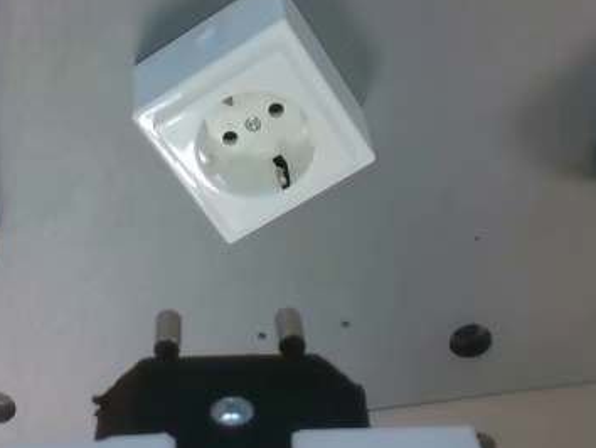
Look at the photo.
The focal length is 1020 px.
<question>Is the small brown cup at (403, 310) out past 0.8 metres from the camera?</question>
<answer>This image doesn't seem to have a small brown cup in it.</answer>
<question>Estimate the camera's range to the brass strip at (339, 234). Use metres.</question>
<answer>This photo doesn't show any brass strip.</answer>
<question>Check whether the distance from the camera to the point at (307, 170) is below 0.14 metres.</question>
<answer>Nope.</answer>
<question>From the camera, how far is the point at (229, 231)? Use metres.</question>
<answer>It's about 0.358 metres away.</answer>
